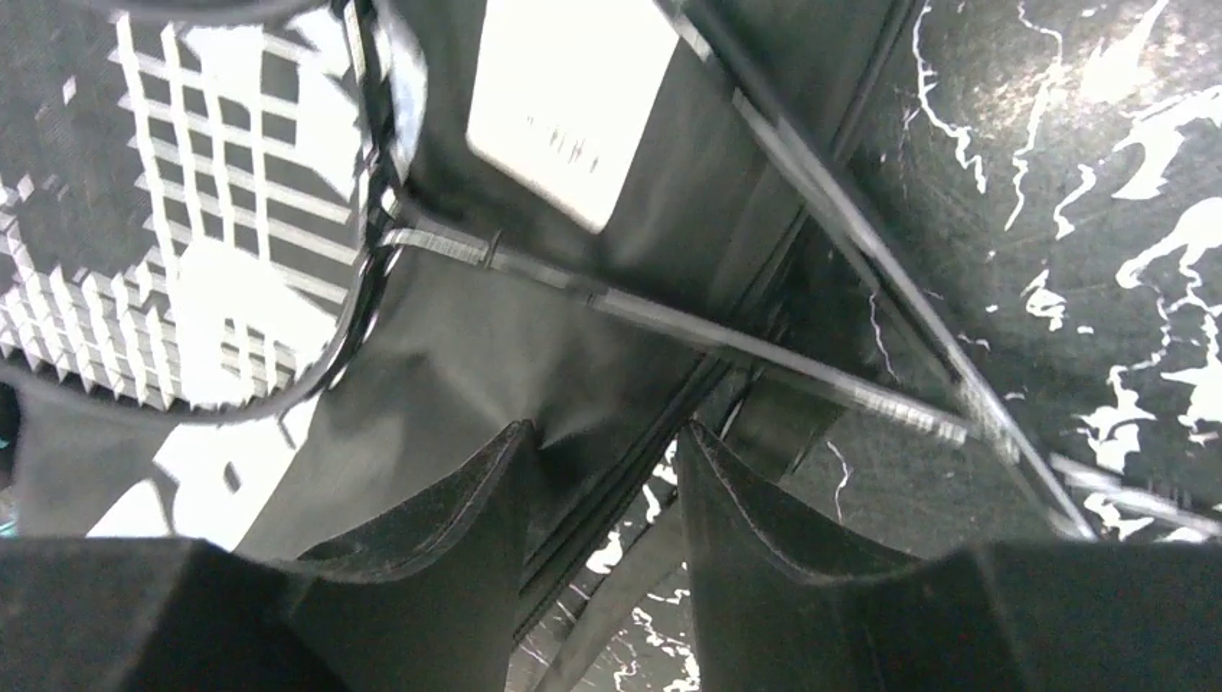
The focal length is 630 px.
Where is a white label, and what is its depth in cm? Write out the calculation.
Position in the image: (575, 87)
Opposite edges: (478, 61), (644, 125)
Apparent size = sqrt((644 - 478)^2 + (125 - 61)^2) = 178 px
True size: about 3.5 cm
Depth = focal length * true size / apparent size = 630 * 3.5 / 178 = 12.4 cm
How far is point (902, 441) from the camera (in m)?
0.156
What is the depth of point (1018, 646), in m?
0.030
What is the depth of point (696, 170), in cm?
12.2
